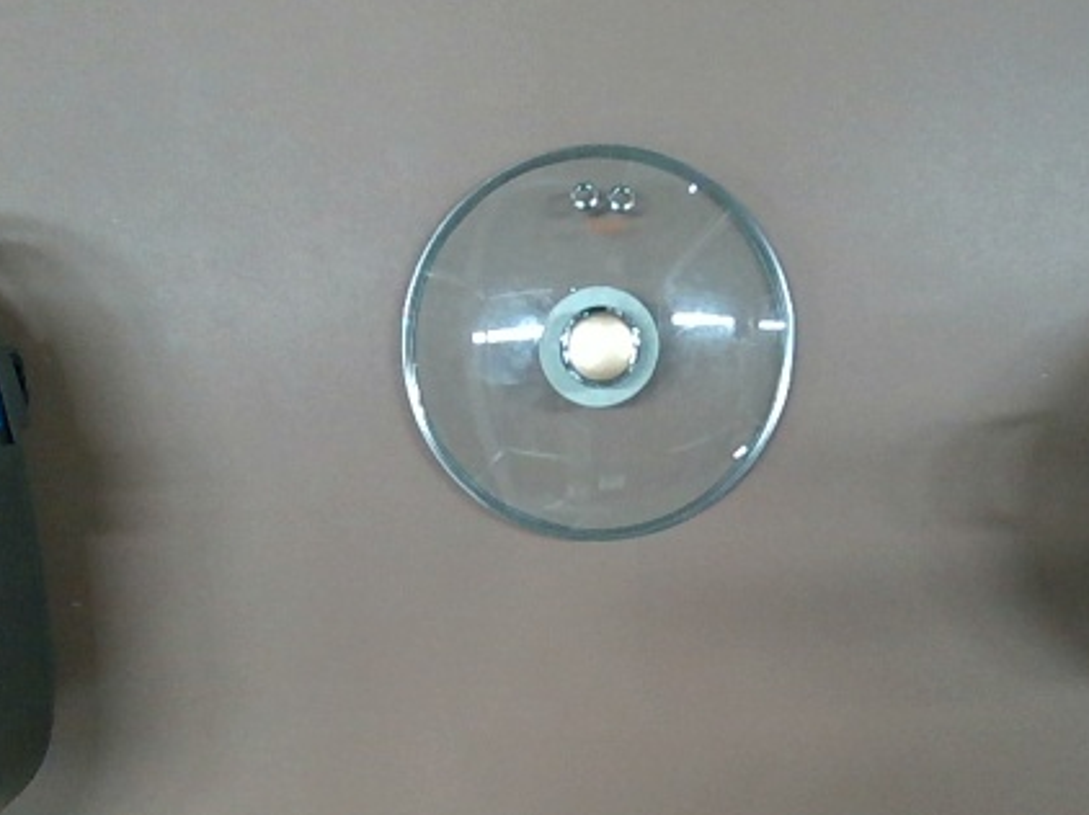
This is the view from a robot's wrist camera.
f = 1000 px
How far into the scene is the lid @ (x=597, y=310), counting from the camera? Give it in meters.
about 0.611 m
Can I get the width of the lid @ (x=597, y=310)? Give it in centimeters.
about 24.2 cm
